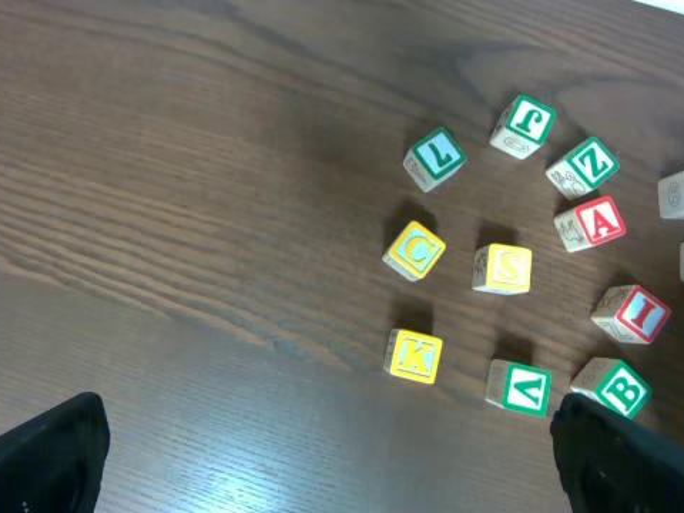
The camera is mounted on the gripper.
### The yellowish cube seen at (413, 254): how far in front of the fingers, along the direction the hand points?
Something like 21.2 centimetres.

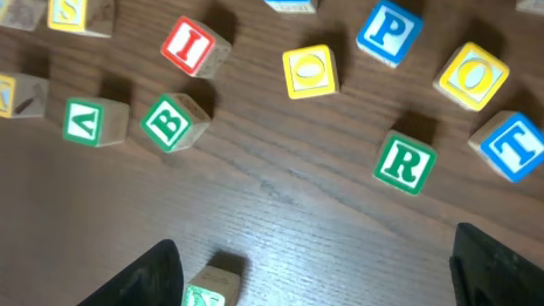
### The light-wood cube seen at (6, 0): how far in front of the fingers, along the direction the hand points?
Something like 21.4 centimetres.

